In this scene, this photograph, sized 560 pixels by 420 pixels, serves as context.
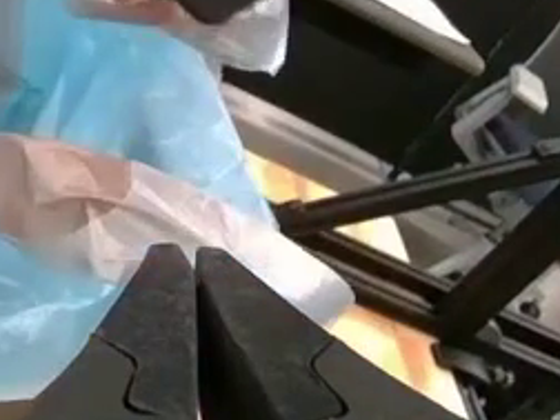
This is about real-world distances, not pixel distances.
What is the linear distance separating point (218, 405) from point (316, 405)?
23 mm

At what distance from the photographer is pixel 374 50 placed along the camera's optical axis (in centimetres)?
98.1

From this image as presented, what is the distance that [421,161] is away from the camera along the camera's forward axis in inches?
106.21

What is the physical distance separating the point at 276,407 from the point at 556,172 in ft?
1.990

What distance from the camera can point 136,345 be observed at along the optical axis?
0.239ft

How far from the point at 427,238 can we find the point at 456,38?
1.487m

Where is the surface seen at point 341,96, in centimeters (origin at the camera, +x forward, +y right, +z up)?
(271.4, 21.0, 41.7)

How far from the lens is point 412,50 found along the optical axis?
0.981 metres

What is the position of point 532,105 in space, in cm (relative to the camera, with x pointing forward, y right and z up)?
(206.3, 65.0, 28.2)

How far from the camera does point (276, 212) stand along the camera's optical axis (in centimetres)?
63.5

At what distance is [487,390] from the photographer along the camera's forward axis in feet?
2.465

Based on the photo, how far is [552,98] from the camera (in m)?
2.381

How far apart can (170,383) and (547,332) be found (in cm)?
80.6

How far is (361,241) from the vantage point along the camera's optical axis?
0.781 m

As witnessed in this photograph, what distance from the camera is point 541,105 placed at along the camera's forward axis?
6.798 ft

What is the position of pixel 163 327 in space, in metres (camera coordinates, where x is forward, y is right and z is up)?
(0.078, -0.013, -0.013)
